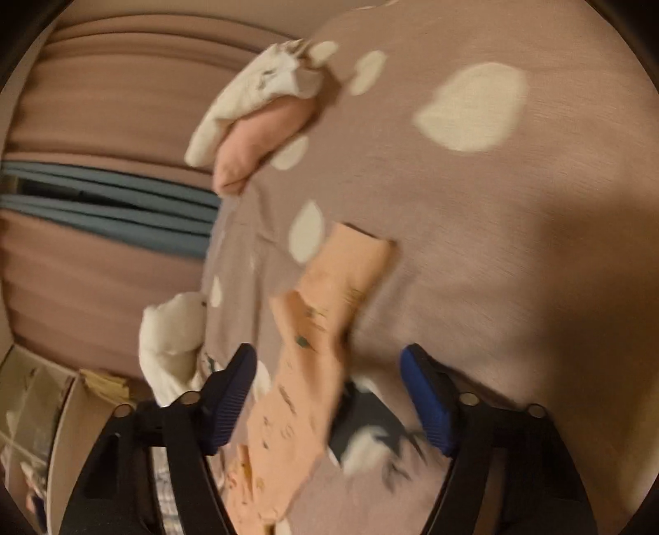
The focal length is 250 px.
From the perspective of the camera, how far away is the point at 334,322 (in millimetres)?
157

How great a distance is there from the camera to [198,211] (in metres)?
1.082

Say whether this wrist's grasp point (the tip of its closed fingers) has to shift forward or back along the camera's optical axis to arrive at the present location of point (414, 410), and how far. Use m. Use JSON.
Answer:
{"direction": "back", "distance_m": 0.031}

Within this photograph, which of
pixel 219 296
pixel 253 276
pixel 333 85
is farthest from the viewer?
pixel 219 296

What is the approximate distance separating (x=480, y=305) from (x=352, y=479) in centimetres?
11.9

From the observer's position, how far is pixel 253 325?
344 mm

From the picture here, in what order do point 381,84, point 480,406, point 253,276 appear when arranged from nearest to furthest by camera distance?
point 480,406
point 381,84
point 253,276

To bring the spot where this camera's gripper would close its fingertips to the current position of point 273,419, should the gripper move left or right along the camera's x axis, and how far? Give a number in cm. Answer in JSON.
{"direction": "left", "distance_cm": 5.7}

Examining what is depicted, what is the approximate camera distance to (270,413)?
0.235m

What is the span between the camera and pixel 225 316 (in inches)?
18.72

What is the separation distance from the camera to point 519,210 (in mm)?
68

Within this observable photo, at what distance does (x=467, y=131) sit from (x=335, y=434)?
7.25 inches

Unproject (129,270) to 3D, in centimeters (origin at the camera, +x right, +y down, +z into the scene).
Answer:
(-109.9, -6.2, 108.3)

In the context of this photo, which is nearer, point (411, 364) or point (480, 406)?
point (480, 406)

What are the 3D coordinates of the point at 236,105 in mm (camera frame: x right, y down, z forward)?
(-129, -246, 274)

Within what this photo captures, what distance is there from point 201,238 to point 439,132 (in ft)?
4.149

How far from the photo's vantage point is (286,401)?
20.7cm

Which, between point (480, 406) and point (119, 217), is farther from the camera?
point (119, 217)

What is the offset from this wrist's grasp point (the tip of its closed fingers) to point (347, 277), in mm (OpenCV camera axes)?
(11, -39, 30)

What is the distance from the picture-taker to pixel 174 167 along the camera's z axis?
0.933 metres

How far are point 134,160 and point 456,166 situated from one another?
51.98 inches

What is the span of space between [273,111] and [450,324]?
1.136 ft

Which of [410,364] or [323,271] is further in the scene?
[323,271]

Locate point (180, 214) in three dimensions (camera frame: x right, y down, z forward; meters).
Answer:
(-0.724, -0.331, 1.052)

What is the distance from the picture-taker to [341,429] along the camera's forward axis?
13.6 cm

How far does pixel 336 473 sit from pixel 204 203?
4.041ft

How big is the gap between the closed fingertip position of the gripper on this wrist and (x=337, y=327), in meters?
0.026
